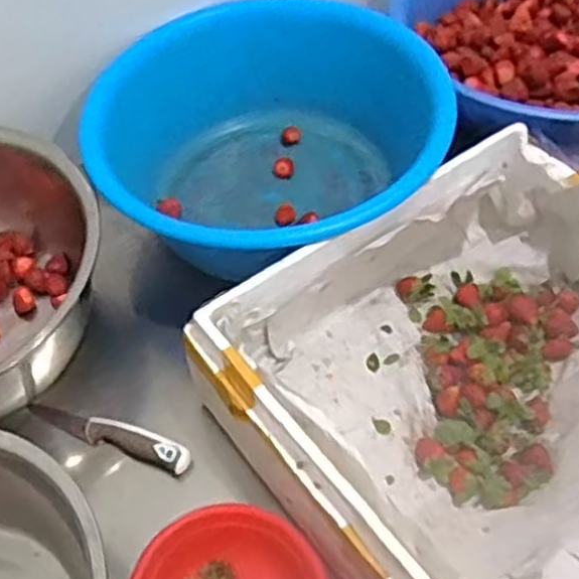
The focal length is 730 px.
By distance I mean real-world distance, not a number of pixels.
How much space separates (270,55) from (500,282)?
404mm

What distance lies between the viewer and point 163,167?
90.1 centimetres

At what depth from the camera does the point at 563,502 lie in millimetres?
627

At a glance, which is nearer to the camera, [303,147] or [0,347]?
[0,347]

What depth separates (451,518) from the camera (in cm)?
65.0

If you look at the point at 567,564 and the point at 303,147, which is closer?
the point at 567,564

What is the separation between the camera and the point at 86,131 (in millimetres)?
776

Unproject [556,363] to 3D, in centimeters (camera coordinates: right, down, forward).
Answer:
(26.4, 7.4, 74.8)

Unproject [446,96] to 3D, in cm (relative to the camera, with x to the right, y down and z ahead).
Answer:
(16.5, -20.4, 79.7)

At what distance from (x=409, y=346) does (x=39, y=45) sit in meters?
0.99

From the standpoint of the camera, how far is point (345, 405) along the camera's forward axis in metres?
0.72

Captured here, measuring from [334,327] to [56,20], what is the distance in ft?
3.02

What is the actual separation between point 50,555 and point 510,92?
2.371 feet

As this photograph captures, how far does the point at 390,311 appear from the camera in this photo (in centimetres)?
78.3

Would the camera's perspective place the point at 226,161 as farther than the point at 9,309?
Yes

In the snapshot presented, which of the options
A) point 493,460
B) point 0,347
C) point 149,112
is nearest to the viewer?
point 493,460

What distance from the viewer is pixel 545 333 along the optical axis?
748 millimetres

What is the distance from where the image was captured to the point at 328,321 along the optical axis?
78.8cm

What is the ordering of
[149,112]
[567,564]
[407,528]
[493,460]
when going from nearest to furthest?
[567,564]
[407,528]
[493,460]
[149,112]

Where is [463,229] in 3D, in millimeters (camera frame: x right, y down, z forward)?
(192, -67, 834)

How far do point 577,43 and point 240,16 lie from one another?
0.41 m

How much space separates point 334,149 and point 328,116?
43 mm

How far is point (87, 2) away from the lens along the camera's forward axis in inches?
53.85
